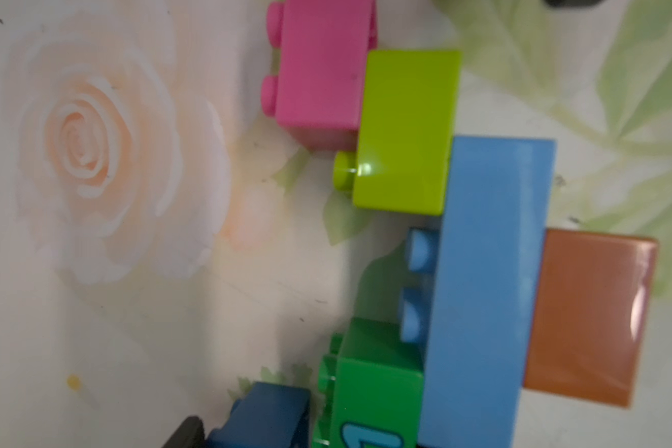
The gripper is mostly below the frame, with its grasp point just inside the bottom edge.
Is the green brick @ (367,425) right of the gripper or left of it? From what I can see, right.
